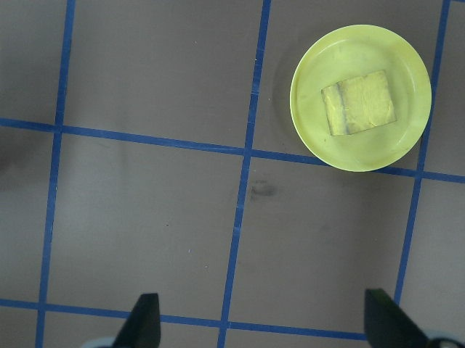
Which half of the picture (left or right) would you mask so that the yellow block at pixel column 357, row 101 stays visible?
a: left
b: right

a: left

From a fixed spot the same distance from both, which of the yellow plate at pixel column 352, row 51 or the yellow block at pixel column 357, row 101 would need more zoom to fill the frame?
a: the yellow block
b: the yellow plate

a: the yellow block

At the same distance, could all of the yellow plate at pixel column 352, row 51 be captured in a frame sized to just contain the yellow block at pixel column 357, row 101?
a: no
b: yes

a: no

